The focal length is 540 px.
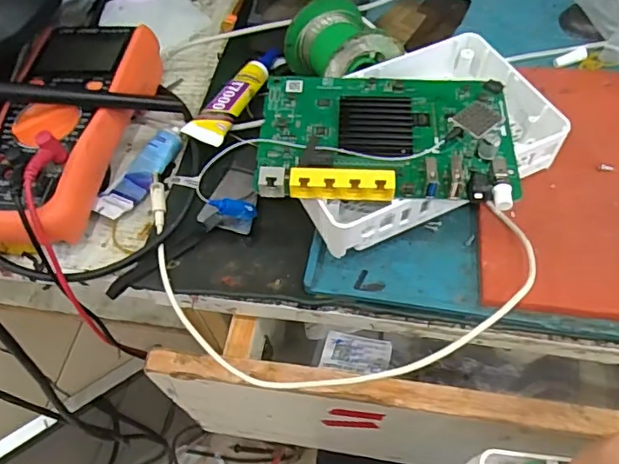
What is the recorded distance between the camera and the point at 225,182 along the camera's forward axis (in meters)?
0.373

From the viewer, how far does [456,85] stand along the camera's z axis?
34.6 centimetres

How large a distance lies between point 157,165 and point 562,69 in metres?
0.309

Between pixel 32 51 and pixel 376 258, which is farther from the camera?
pixel 32 51

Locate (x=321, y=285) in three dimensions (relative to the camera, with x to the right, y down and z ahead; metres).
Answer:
(0.007, 0.032, 0.323)

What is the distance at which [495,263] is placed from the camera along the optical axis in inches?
12.48

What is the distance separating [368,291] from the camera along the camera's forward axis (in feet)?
1.052

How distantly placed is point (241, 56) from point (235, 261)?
0.606 ft

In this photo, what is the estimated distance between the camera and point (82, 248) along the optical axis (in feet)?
1.197

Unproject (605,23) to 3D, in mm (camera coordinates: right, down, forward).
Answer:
(212, -150, 389)

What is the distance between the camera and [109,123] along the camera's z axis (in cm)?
36.7

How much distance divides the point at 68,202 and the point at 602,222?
0.329m

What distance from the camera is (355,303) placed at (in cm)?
32.3

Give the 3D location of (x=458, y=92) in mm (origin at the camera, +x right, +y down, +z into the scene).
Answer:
(94, -88, 342)

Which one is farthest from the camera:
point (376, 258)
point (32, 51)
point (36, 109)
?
point (32, 51)

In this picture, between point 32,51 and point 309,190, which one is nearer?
point 309,190

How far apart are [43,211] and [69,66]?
127 millimetres

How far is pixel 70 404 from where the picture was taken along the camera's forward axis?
69.4 centimetres

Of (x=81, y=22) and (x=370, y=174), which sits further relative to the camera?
(x=81, y=22)

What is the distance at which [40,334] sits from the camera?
1.064 meters

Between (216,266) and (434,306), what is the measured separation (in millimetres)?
134

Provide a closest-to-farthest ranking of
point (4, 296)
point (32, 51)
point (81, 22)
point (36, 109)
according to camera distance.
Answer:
point (36, 109) < point (32, 51) < point (81, 22) < point (4, 296)

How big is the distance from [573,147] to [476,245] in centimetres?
10.2
